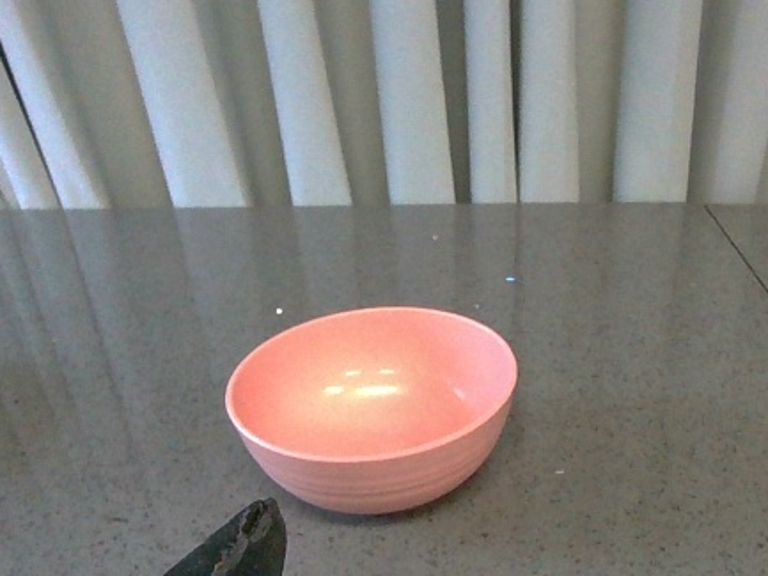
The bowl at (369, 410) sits 15 in from the camera.
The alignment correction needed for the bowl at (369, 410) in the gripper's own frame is 3 in left and 6 in down.
